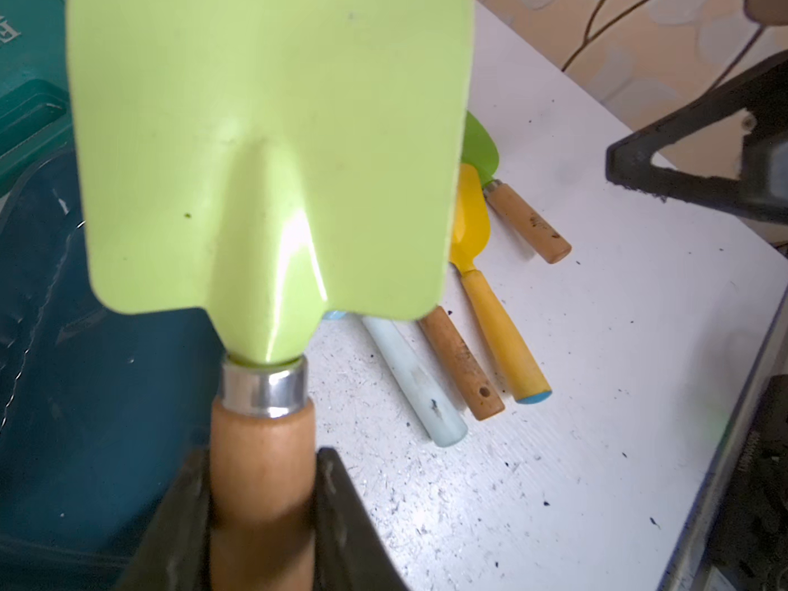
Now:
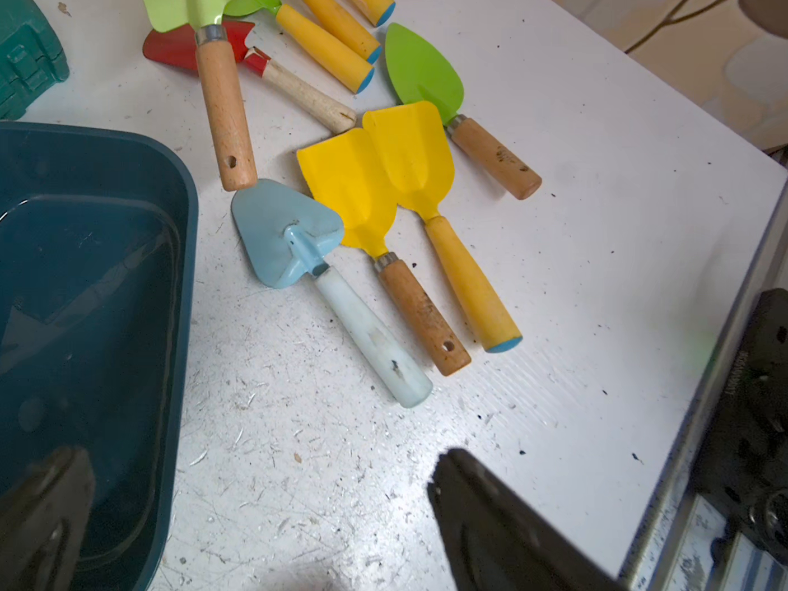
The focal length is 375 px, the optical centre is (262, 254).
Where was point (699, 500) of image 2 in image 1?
[714, 572]
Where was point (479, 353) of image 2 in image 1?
[509, 403]
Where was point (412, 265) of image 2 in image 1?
[448, 312]
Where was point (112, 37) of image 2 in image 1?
hidden
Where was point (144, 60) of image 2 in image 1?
hidden
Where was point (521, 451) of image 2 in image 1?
[545, 502]
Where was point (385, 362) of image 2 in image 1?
[425, 401]
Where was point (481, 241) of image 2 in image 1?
[512, 297]
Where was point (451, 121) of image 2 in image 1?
[488, 185]
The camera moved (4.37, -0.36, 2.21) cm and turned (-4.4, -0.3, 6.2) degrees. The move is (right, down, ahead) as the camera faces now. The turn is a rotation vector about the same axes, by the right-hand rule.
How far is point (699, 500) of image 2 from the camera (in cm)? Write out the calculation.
Same point in image 1: (714, 572)
Lens distortion: small, but non-square pixels can throw off triangulation
Estimated depth ≈ 26.3 cm
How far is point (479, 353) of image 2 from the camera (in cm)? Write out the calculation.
Same point in image 1: (509, 403)
Lens distortion: small, but non-square pixels can throw off triangulation
Estimated depth ≈ 28.4 cm
